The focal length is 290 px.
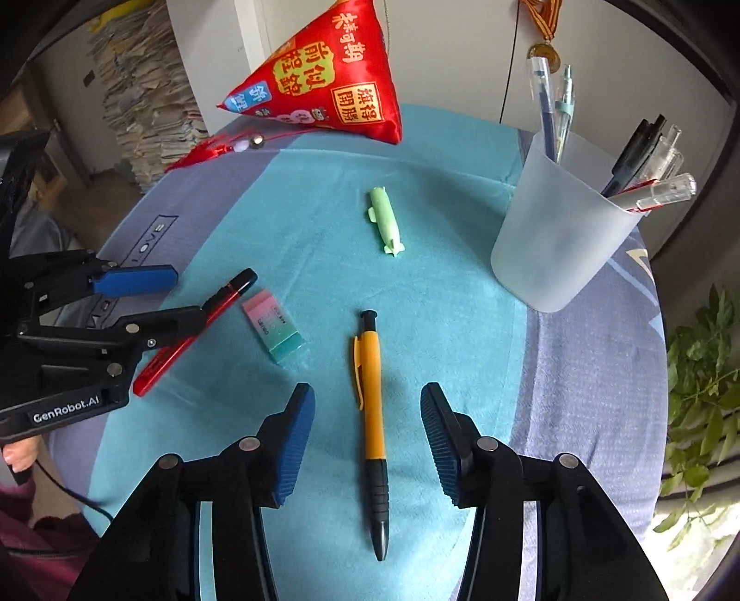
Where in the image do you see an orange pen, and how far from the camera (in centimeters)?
[372,415], 13.2 centimeters

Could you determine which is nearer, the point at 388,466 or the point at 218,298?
the point at 388,466

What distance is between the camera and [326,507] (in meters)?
0.114

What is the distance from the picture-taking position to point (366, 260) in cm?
18.4

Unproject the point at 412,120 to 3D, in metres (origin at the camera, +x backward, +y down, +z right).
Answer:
(-0.287, -0.239, 0.056)

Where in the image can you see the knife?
(185,343)

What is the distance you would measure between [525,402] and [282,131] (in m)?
0.372

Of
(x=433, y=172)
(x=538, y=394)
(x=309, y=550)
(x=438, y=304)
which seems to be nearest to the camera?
(x=309, y=550)

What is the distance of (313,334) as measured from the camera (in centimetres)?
16.0

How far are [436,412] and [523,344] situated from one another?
0.288 feet

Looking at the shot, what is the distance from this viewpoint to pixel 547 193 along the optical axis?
0.338 feet

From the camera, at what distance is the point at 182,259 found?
0.198m

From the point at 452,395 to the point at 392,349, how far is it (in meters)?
0.040

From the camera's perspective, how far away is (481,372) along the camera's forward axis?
14.4 centimetres

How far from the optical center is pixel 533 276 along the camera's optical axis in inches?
5.65

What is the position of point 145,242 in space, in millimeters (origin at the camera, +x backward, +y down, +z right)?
(-214, -73, -221)

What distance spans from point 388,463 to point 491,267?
0.451 feet

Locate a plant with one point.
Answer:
(703, 370)

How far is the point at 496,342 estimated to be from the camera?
5.99 inches

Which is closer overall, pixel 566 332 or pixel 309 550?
pixel 309 550
